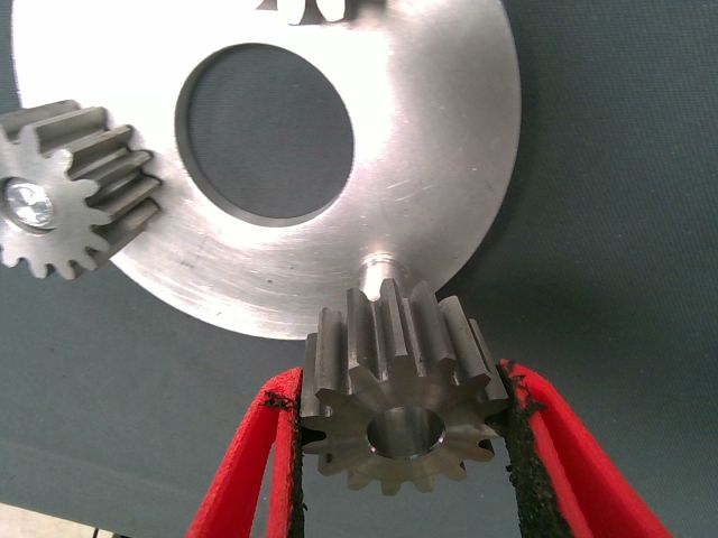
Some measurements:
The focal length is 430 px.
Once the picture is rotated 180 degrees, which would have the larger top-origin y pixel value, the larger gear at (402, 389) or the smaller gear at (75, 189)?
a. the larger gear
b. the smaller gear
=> b.
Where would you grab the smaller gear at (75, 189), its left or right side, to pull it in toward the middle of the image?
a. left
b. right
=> b.
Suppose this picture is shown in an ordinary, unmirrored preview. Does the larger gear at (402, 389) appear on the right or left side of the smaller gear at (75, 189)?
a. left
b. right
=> b.
